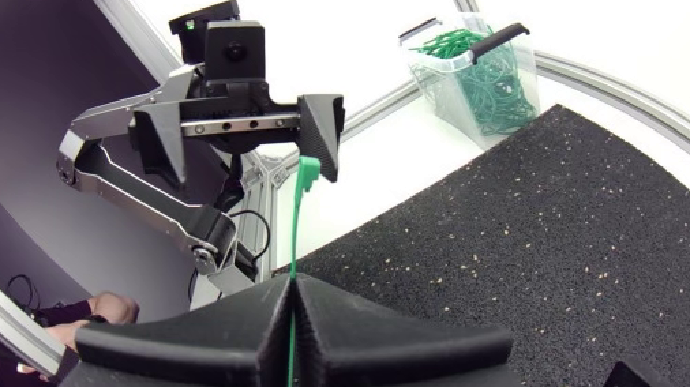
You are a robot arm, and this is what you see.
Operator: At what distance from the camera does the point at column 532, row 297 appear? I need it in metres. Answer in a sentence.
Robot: I'd estimate 0.263 m.
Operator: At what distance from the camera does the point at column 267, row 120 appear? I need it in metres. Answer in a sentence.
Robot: I'd estimate 0.216 m.
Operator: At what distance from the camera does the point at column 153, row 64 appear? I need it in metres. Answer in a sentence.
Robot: I'd estimate 0.599 m.
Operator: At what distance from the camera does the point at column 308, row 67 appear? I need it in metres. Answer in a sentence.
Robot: I'd estimate 0.728 m.
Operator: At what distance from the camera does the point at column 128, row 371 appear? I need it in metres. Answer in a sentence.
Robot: I'd estimate 0.032 m.
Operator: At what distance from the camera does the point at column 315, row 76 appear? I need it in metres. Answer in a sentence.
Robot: I'd estimate 0.742 m.
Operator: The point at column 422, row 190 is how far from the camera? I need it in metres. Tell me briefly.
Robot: Close to 0.478 m.
